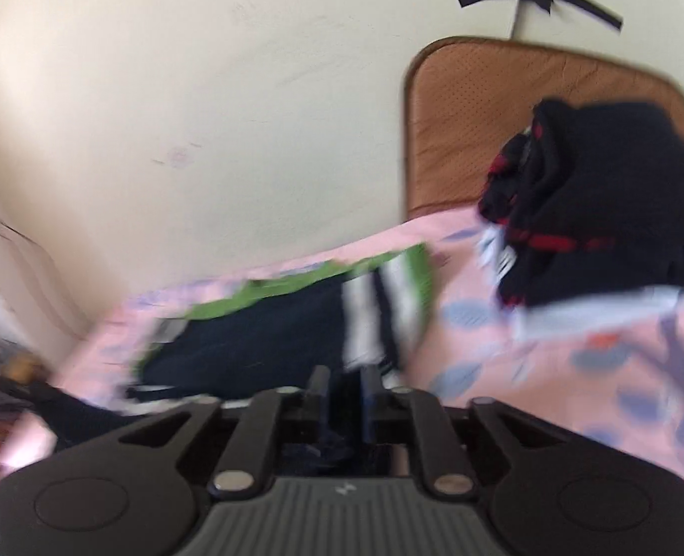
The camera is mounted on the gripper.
Work out how far the sheet at (526, 365) is from the camera's viewpoint.
[A] 0.028 m
[B] 0.206 m
[C] 0.105 m
[D] 0.054 m

B

When you look at this picture and think about how far things are from the camera, which would you say is nearer, the spot at (587, 358) or the brown padded headboard at (476, 115)?
[A] the brown padded headboard at (476, 115)
[B] the spot at (587, 358)

B

Give me the direct distance from the spot at (418, 334) to the brown padded headboard at (476, 115).
[A] 0.235 m
[B] 0.515 m

A

Is the gap between the camera and the spot at (463, 93) smaller than 0.57 m?
[A] No
[B] Yes

B

Is the spot at (572, 305) nearer the camera than the spot at (418, 334), or is it the reverse?
[A] the spot at (572, 305)
[B] the spot at (418, 334)

A

Camera distance of the spot at (452, 365)?
[A] 0.234 m
[B] 0.338 m
[C] 0.162 m

A

What's the range from the camera to the spot at (243, 253)?
[A] 0.126 m
[B] 0.254 m
[C] 0.514 m
[D] 1.038 m

C

